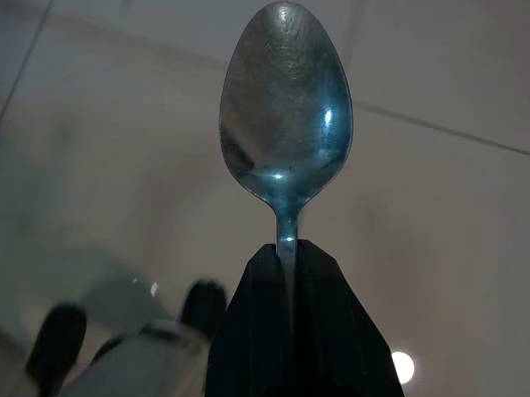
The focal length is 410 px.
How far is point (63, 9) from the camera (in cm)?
86.3
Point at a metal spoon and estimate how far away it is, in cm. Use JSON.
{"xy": [287, 118], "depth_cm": 11.9}
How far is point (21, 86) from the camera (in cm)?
84.9
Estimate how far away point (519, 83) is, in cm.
82.8
